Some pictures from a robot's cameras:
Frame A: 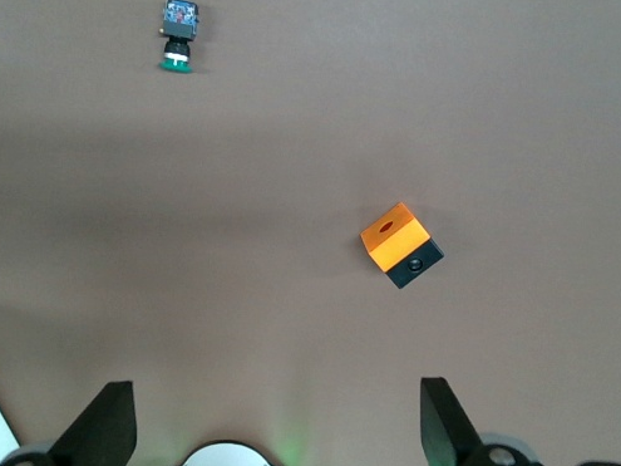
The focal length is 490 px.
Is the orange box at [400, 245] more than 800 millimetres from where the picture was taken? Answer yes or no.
No
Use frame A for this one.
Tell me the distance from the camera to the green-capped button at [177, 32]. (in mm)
548 millimetres
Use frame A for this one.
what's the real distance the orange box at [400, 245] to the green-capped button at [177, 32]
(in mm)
364 millimetres
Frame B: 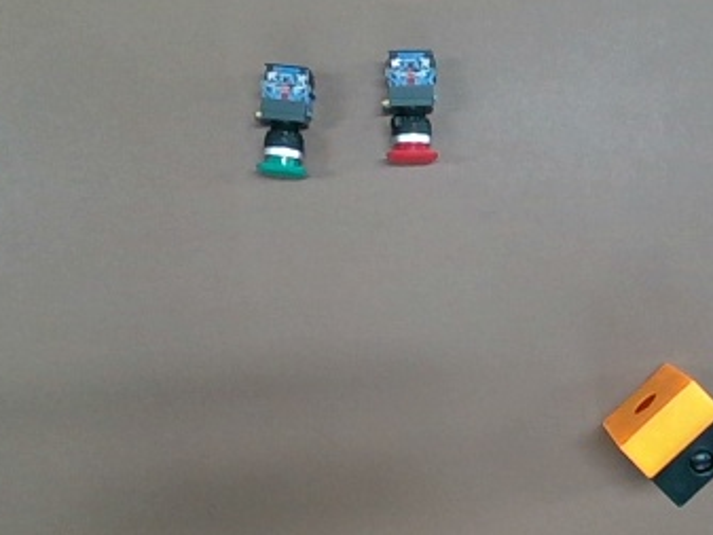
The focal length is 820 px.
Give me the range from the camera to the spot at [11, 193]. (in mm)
681 millimetres
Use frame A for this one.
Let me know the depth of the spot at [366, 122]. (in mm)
619 millimetres
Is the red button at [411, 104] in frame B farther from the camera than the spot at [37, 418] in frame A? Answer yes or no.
No
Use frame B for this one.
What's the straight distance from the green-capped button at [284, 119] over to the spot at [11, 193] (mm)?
229 millimetres
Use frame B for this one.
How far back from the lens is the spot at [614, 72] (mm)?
619 millimetres
